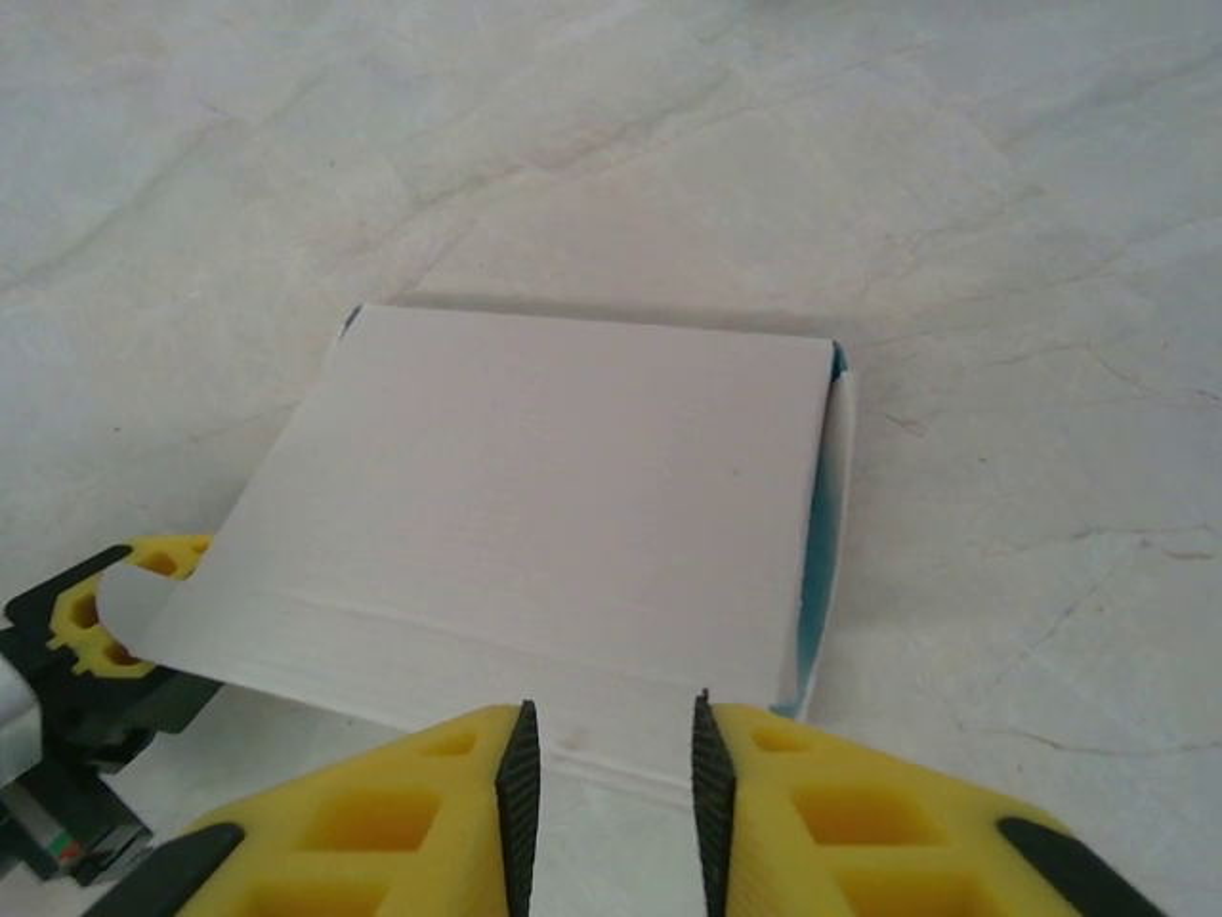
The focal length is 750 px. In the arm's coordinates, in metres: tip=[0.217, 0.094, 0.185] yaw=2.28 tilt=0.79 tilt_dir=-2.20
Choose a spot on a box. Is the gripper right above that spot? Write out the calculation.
Box: pixel (554, 499)
Going straight down, the gripper lands at: (731, 710)
Error right in the picture ≈ -0.046 m
Error up in the picture ≈ 0.065 m
Picture right, in the arm's axes = (cos(yaw), sin(yaw)) = (cos(2.28), sin(2.28)) = (-0.651, 0.759)
Picture up, in the arm's axes = (-sin(yaw), cos(yaw)) = (-0.759, -0.651)
Move = error right · picture right + error up · picture up = -0.046 · (-0.651, 0.759) + 0.065 · (-0.759, -0.651) = (-0.019, -0.077) m
Target = tip + move = (0.217, 0.094) + (-0.019, -0.077) = (0.198, 0.017) m
Length of the move = √((-0.019)² + (-0.077)²) = 0.079 m
Lined up (within 0.02 m)? 0.079 ≥ 0.02, so no
